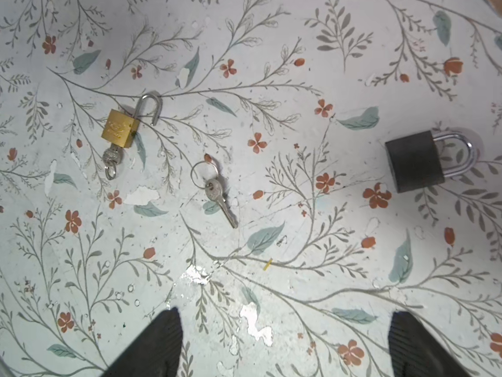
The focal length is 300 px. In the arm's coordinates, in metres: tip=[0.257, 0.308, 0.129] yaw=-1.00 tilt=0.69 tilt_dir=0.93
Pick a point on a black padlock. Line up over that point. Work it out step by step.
Black padlock: at (413, 153)
Spot straight below the gripper: (329, 267)
Offset right in the image ≈ 0.057 m
Offset up in the image ≈ 0.068 m
Image right, in the arm's axes = (cos(yaw), sin(yaw)) = (cos(-1.00), sin(-1.00)) = (0.540, -0.841)
Image up, in the arm's axes = (-sin(yaw), cos(yaw)) = (0.841, 0.540)
Move = offset right × image right + offset up × image up = 0.057 × (0.540, -0.841) + 0.068 × (0.841, 0.540) = (0.088, -0.011) m
Target = tip + move = (0.257, 0.308) + (0.088, -0.011) = (0.345, 0.297) m
Length of the move = √(0.088² + (-0.011)²) = 0.089 m
Lined up before moving (within 0.02 m)? 0.089 ≥ 0.02, so no
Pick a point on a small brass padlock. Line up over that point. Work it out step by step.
Small brass padlock: at (120, 127)
Spot straight below the gripper: (329, 267)
Offset right in the image ≈ -0.166 m
Offset up in the image ≈ 0.101 m
Image right, in the arm's axes = (cos(yaw), sin(yaw)) = (cos(-1.00), sin(-1.00)) = (0.540, -0.841)
Image up, in the arm's axes = (-sin(yaw), cos(yaw)) = (0.841, 0.540)
Move = offset right × image right + offset up × image up = -0.166 × (0.540, -0.841) + 0.101 × (0.841, 0.540) = (-0.005, 0.194) m
Target = tip + move = (0.257, 0.308) + (-0.005, 0.194) = (0.252, 0.502) m
Length of the move = √((-0.005)² + 0.194²) = 0.194 m
Lined up before moving (within 0.02 m)? 0.194 ≥ 0.02, so no
